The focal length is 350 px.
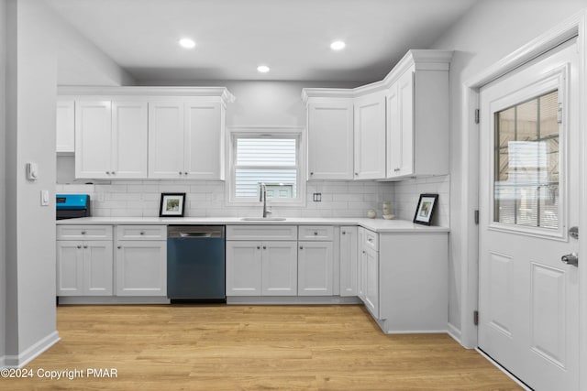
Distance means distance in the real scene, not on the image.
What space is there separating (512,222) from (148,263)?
331cm

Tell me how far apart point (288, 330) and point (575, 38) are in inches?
109

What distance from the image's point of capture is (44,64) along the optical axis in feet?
8.45

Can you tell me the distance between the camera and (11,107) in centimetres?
230

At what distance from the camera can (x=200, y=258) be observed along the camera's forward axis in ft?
12.1

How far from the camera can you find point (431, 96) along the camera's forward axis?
299cm

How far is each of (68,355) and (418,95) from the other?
3392mm

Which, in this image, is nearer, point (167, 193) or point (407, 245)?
point (407, 245)

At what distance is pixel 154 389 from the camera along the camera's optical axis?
207 centimetres

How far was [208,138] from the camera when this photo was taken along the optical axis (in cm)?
400

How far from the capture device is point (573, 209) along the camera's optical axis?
1.78 metres

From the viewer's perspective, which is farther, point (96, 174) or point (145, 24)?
point (96, 174)

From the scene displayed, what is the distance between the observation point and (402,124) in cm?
326

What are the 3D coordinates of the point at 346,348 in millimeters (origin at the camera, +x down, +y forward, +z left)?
(1163, 2658, -401)

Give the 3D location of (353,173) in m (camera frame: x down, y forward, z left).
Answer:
(-0.25, 4.05, -0.70)

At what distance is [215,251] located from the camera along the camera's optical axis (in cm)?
368

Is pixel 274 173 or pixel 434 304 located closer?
pixel 434 304

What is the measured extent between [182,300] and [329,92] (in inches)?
111

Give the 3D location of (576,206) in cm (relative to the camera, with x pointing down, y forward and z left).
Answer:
(6, 176, -143)

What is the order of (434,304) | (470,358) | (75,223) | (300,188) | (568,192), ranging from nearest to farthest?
(568,192)
(470,358)
(434,304)
(75,223)
(300,188)

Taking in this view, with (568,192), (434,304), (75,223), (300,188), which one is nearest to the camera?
(568,192)

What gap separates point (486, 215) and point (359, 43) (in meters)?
1.98

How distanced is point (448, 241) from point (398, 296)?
2.05 ft
